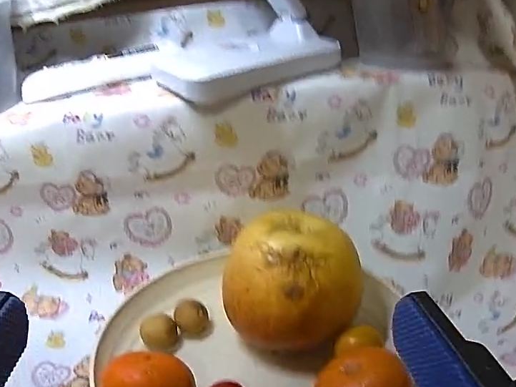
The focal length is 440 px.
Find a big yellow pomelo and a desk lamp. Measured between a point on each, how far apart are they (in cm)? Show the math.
Big yellow pomelo: at (292, 273), depth ≈ 22.6 cm
Desk lamp: at (205, 73), depth ≈ 27.0 cm
Difference across the image ≈ 12.4 cm
Depth difference = 27.0 - 22.6 = 4.4 cm
Distance = sqrt(difference across the image^2 + depth difference^2) = sqrt(12.4^2 + 4.4^2) = 13.2 cm
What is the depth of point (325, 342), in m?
0.236
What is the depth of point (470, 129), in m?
0.286
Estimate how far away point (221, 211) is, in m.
0.319
